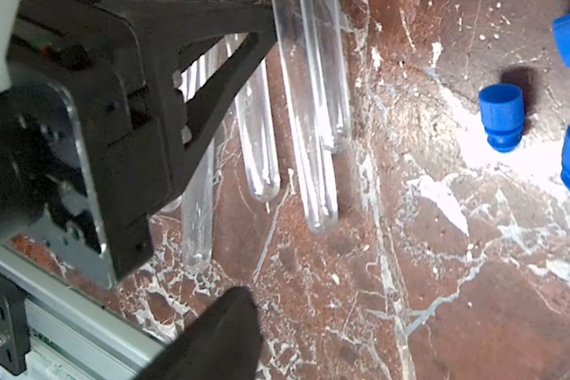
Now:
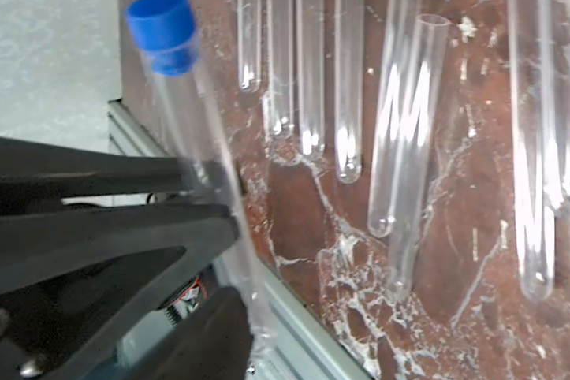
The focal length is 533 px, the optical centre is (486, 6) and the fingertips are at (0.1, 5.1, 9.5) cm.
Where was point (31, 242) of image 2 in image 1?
out of view
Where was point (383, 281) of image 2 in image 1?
[181, 256]
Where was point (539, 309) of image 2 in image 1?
[329, 241]
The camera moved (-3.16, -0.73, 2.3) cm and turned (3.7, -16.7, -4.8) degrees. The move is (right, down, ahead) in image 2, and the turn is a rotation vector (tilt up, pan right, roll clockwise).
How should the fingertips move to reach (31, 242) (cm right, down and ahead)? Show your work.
In image 1: out of view, so can't triangulate
Depth ≈ 14.8 cm
Right of the camera ≈ -12.7 cm
Down from the camera ≈ 6.1 cm
From the fingertips = (right, down, depth) − fingertips = (-12.7, 6.1, 14.8) − (0.1, 5.1, 9.5) = (-12.8, 1.0, 5.3) cm
Would the fingertips close on that exact spot? no
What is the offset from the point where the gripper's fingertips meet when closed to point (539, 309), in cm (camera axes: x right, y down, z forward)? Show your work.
In image 1: (329, 241)
Lens distortion: small
Corrected for the turn = (329, 241) rotated by (-3.7, 16.7, 4.8) degrees = (466, 264)
Disparity in x = 466 − 539 = -73 px
Pixels from centre = 466 − 486 = -20 px
Depth = (focal length × move right − pixels from centre × move ahead) / disparity = (533 × (-3.16) − (-20) × 2.3) / (-73) = (-1684.28 − (-46)) / (-73) = -1638.28 / (-73) = 22.4 cm
Right of the camera ≈ 2.2 cm
Down from the camera ≈ 11.9 cm
From the fingertips = (right, down, depth) − fingertips = (2.2, 11.9, 22.4) − (0.1, 5.1, 9.5) = (2.1, 6.8, 12.9) cm
Would the fingertips close on that exact spot? no
